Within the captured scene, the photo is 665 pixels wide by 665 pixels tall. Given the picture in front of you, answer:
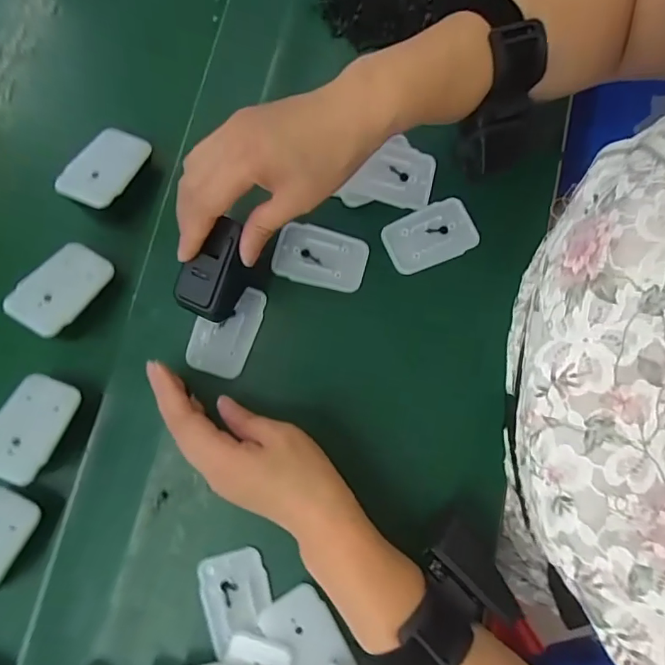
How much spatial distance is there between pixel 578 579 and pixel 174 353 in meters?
0.287

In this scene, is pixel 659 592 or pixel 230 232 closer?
pixel 659 592

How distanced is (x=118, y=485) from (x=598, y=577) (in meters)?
0.295

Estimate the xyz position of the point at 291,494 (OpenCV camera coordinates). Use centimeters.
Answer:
(-2.3, 9.3, 27.7)

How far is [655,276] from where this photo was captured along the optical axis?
197 mm

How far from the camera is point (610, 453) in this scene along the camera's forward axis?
195 millimetres

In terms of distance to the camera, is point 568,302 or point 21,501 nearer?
point 568,302

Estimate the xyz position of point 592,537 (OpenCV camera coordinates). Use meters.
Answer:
(0.102, 0.080, 0.189)

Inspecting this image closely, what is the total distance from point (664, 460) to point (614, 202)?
106mm

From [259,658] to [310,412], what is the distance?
0.162 m

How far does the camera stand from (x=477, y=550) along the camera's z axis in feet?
1.012

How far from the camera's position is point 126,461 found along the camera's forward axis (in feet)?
1.124

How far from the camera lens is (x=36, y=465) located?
0.317 metres

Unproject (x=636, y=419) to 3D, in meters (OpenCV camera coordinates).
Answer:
(0.121, 0.034, 0.192)

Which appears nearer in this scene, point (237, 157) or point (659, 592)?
point (659, 592)

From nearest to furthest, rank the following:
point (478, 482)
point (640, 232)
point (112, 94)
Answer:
point (640, 232)
point (478, 482)
point (112, 94)

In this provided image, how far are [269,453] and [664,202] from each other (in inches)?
9.04

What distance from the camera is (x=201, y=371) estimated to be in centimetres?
35.6

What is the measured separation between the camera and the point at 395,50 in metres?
0.280

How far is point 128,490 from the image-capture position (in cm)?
34.0

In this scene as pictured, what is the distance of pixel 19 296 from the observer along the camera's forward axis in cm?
33.2

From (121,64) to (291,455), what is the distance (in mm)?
420

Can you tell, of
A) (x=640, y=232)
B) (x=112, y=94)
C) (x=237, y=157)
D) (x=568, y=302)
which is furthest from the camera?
(x=112, y=94)
